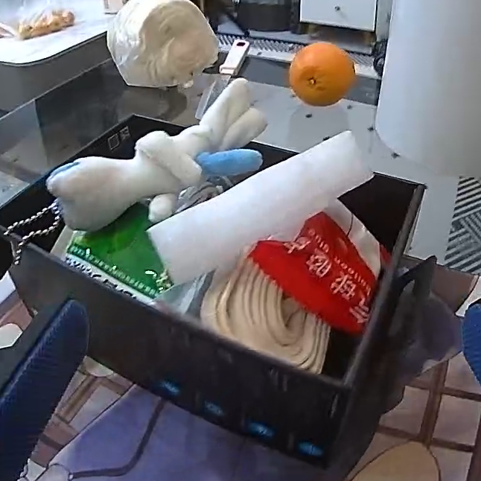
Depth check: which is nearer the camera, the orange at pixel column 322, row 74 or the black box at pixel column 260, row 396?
black box
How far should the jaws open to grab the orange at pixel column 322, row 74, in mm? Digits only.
64
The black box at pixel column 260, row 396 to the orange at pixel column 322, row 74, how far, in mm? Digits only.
327
